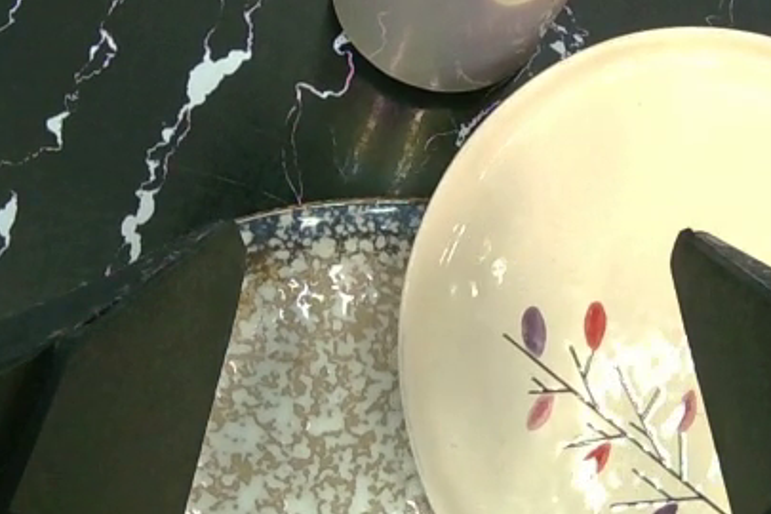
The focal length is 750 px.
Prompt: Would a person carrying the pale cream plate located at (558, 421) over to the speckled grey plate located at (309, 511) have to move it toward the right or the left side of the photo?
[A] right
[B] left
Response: [B]

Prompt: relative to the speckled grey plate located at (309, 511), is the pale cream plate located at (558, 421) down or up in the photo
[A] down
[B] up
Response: [B]

